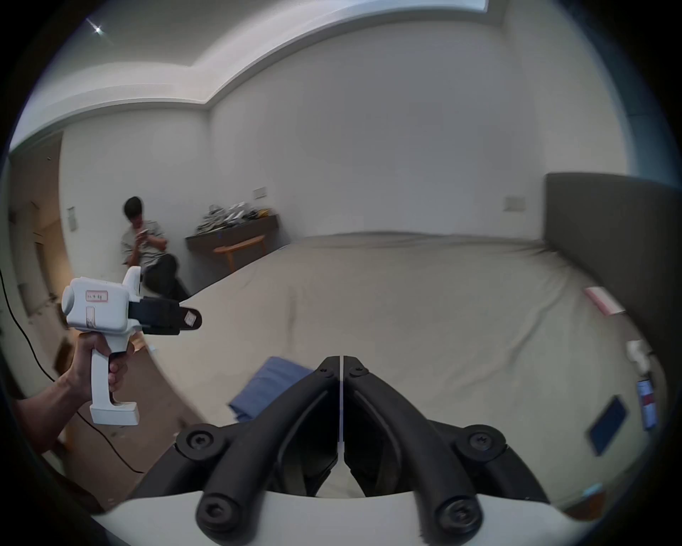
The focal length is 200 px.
Looking through the camera, pixel 202,283 is about 7 feet away.
The photo places pixel 440,235 at a depth of 4 feet.
Pixel 390,216 appears at a camera distance of 5 feet.
Of pixel 195,261 and pixel 404,161, the camera is closer to pixel 404,161.
Measured from the camera, pixel 345,251 is 4 feet away.
The estimated distance from pixel 440,235 to pixel 195,261 is 8 feet.
